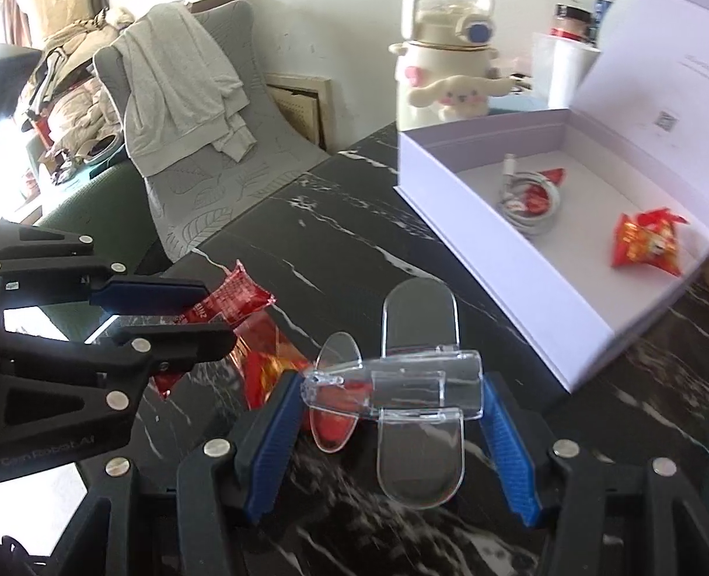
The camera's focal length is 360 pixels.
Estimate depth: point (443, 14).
23.5 centimetres.
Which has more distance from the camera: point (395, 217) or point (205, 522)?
Point (395, 217).
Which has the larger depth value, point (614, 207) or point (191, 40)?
Point (191, 40).
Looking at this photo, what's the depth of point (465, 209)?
21.4 centimetres.
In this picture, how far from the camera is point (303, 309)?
22.9 centimetres.
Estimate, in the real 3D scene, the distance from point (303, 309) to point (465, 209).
12.1 centimetres.
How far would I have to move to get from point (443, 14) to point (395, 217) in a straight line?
18.8 centimetres.
